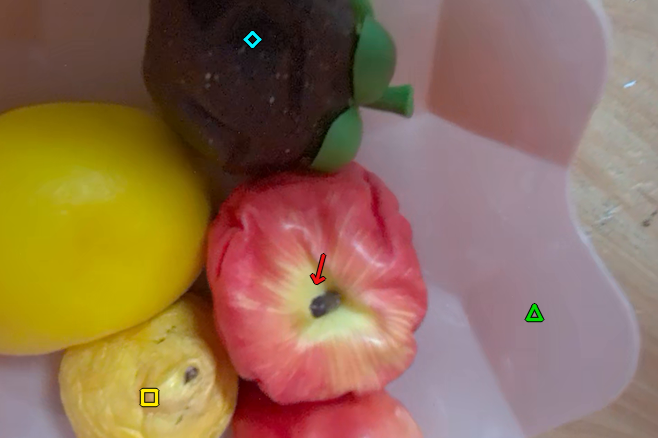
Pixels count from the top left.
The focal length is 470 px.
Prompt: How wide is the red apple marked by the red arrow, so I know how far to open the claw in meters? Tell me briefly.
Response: Close to 0.059 meters.

